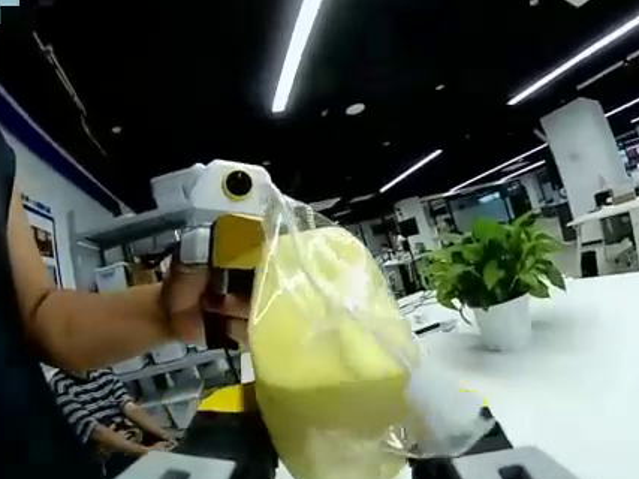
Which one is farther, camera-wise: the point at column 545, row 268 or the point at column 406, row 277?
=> The point at column 406, row 277.
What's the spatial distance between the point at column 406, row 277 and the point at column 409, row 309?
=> About 393.0 cm.
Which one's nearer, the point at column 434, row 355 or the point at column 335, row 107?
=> The point at column 434, row 355.
